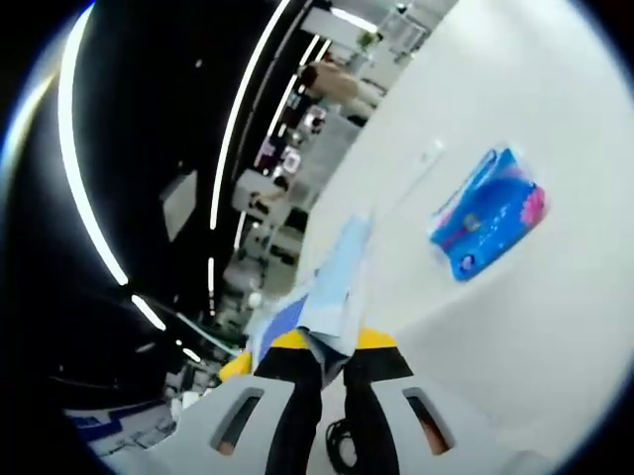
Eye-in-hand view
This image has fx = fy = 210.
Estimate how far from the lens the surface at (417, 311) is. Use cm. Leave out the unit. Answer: 23
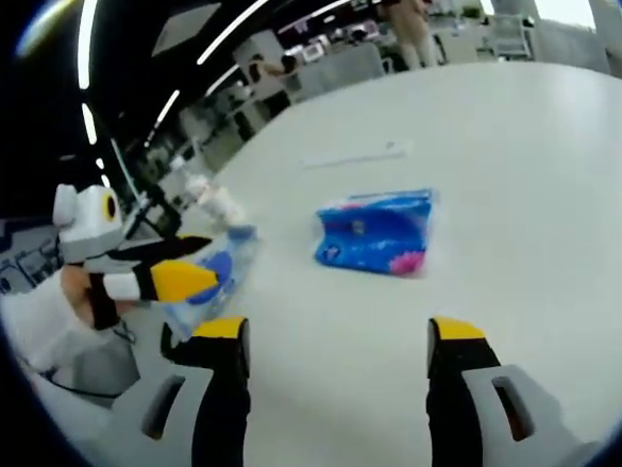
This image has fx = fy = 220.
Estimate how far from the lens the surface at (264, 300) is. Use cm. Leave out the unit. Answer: 27
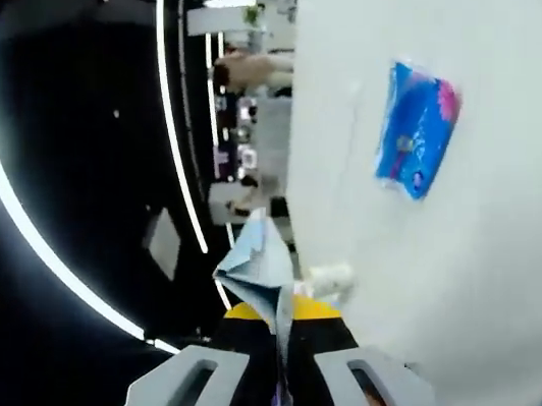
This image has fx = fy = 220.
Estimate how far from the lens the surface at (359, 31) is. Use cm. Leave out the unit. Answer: 25
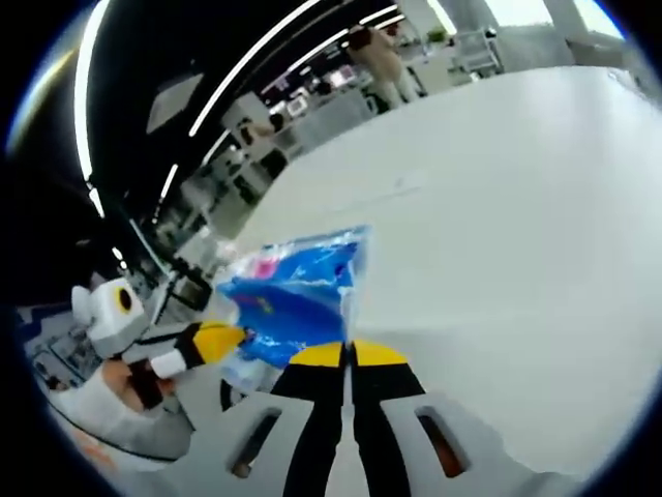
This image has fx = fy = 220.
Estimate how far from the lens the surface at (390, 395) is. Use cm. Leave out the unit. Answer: 6
